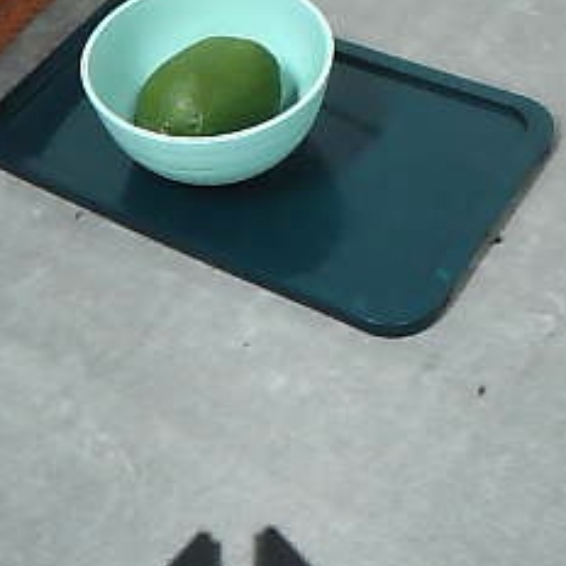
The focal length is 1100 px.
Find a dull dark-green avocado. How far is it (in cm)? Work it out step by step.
Pixel: (208, 86)
Opposite edges: (142, 86), (281, 86)
Apparent size = 281 - 142 = 139 px
True size ≈ 6.7 cm
Depth = focal length · true size / apparent size = 1100 · 6.7 / 139 = 53.0 cm
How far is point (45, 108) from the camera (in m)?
0.594
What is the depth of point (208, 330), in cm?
49.6
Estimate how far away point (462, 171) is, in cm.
53.7
